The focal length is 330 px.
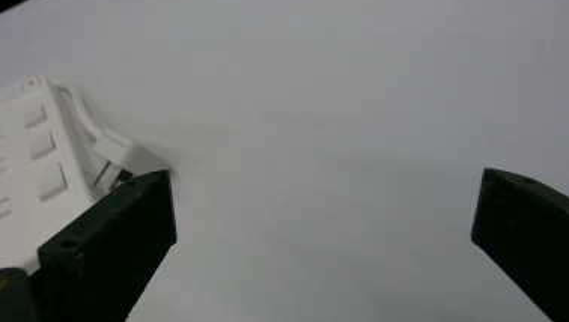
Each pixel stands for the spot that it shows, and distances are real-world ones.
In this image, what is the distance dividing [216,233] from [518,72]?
0.730ft

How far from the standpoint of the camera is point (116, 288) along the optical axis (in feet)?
0.226

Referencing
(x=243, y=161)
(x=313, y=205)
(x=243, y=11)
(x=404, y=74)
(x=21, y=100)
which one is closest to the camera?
(x=313, y=205)

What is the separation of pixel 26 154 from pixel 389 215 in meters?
0.226

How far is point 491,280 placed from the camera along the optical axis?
5.12 inches

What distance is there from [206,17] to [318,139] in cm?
26.3

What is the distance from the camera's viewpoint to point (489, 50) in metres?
0.240

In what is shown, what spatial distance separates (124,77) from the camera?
316 millimetres

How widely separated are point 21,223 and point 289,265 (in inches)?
5.49

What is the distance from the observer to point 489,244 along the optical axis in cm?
8.5

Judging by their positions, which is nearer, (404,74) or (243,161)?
(243,161)

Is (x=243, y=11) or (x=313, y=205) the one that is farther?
(x=243, y=11)

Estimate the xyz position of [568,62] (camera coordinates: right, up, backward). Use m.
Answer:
(0.193, 0.067, -0.215)

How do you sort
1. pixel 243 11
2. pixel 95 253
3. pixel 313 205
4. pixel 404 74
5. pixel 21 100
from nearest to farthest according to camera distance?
pixel 95 253
pixel 313 205
pixel 404 74
pixel 21 100
pixel 243 11

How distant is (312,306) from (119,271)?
9.1 centimetres

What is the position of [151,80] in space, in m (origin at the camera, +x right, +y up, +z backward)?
(-0.122, 0.074, -0.302)

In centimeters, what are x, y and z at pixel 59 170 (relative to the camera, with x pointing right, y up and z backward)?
(-13.2, -0.6, -19.4)

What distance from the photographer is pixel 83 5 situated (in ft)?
1.674

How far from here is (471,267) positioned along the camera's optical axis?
136mm

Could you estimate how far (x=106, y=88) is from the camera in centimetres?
30.9

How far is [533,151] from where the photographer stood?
17.0 cm

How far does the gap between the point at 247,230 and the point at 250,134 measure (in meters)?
0.076
